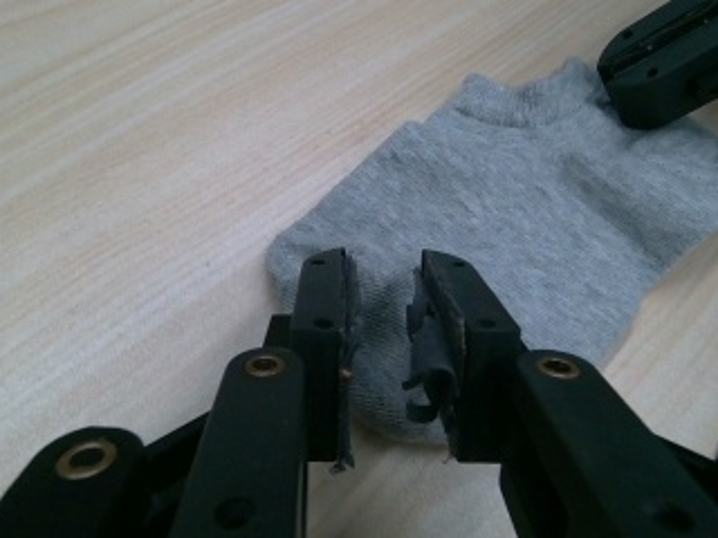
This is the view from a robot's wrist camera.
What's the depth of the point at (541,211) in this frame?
Approximately 14.2 centimeters.

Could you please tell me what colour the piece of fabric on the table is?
The piece of fabric is grey.

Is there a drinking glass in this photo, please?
No, there is no drinking glass in the photo.

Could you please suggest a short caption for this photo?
Robot gripper reaching for fabric

